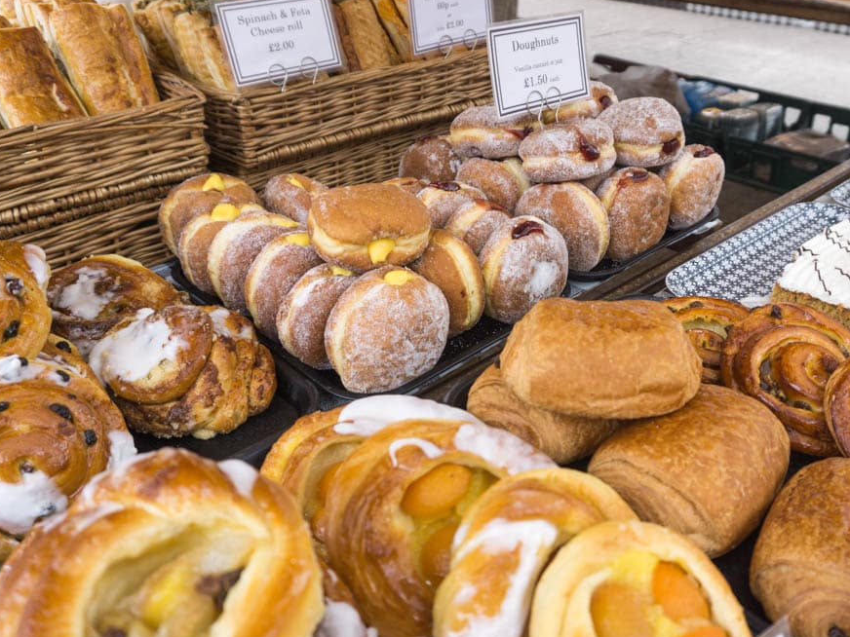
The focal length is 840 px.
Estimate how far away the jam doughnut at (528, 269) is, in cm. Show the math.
Edge pixels: (515, 216), (515, 323)
Real size ≈ 8.4 cm
Size in the image = 323 − 216 = 107 px
Distance from the camera = focal length × real size ÷ size in the image = 840 × 8.4 ÷ 107 = 65.9 cm
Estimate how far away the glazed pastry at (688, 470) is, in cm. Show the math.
Edge pixels: (627, 425), (752, 532)
Real size ≈ 8.6 cm
Size in the image = √((752 − 627)² + (532 − 425)²) = 165 px
Distance from the camera = focal length × real size ÷ size in the image = 840 × 8.6 ÷ 165 = 43.8 cm
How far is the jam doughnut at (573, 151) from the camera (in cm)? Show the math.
Edge pixels: (519, 157), (614, 139)
Real size ≈ 8.6 cm
Size in the image = √((614 − 519)² + (157 − 139)²) = 97 px
Distance from the camera = focal length × real size ÷ size in the image = 840 × 8.6 ÷ 97 = 74.5 cm
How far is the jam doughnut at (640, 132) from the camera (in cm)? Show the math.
Edge pixels: (596, 118), (682, 119)
Real size ≈ 8.2 cm
Size in the image = √((682 − 596)² + (119 − 118)²) = 86 px
Distance from the camera = focal length × real size ÷ size in the image = 840 × 8.2 ÷ 86 = 80.1 cm
